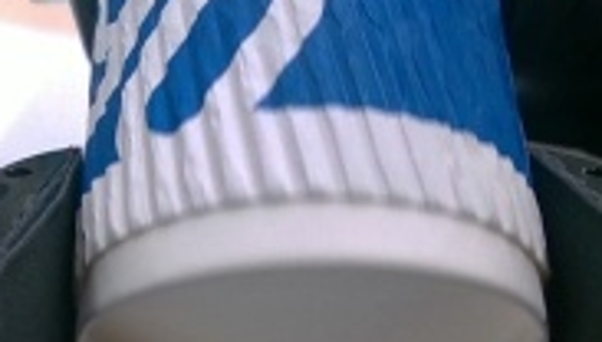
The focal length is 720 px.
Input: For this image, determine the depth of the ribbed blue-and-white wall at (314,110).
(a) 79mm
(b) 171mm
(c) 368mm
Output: a
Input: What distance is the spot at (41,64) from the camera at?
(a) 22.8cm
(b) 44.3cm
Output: b
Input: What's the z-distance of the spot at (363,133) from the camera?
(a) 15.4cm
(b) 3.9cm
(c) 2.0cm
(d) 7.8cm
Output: d
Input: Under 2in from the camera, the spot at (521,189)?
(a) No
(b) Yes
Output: a
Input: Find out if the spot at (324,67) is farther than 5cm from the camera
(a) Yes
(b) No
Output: a
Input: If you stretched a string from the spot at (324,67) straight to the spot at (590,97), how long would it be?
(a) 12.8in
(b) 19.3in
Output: a
